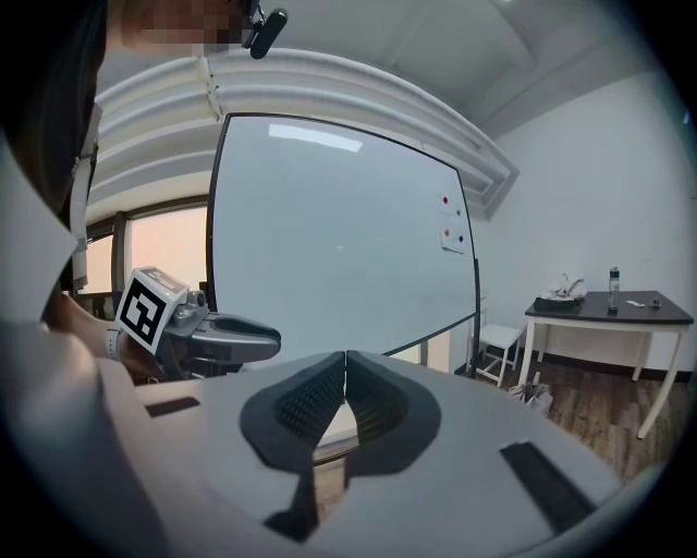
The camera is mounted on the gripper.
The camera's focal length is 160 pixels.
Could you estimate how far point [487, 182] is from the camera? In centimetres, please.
142cm

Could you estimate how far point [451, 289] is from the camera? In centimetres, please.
73cm

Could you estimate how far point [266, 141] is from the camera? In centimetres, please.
41cm

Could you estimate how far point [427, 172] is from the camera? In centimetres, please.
70cm

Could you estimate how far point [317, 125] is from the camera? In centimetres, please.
48cm

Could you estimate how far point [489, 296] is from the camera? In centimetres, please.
156cm

